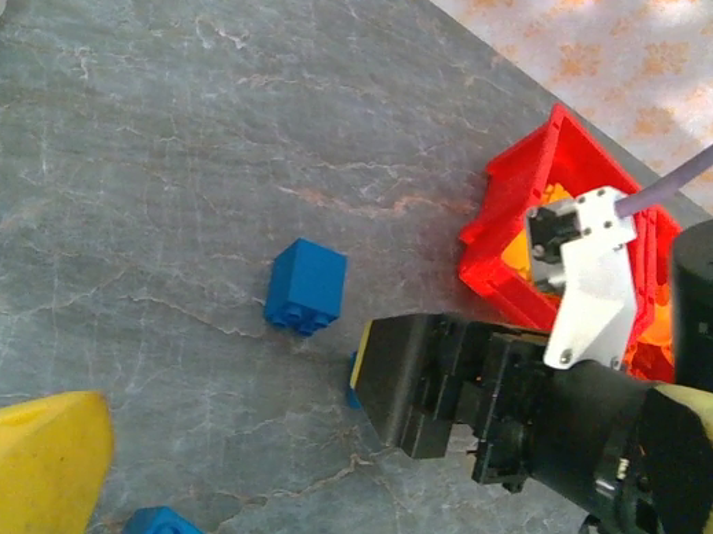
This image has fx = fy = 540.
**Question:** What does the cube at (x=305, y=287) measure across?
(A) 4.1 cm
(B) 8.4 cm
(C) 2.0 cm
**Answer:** (A) 4.1 cm

